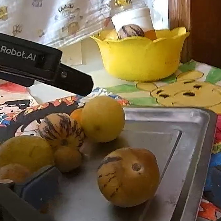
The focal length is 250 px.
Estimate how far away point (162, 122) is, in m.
0.335
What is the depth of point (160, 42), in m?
0.453
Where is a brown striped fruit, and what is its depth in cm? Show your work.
Pixel: (128, 176)
Edges: (97, 184), (158, 169)
Size in pixels = √((158 − 97)² + (184 − 169)²) = 63 px
True size ≈ 5.0 cm
Depth = focal length × true size / size in pixels = 250 × 5.0 / 63 = 19.8 cm
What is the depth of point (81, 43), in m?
0.601
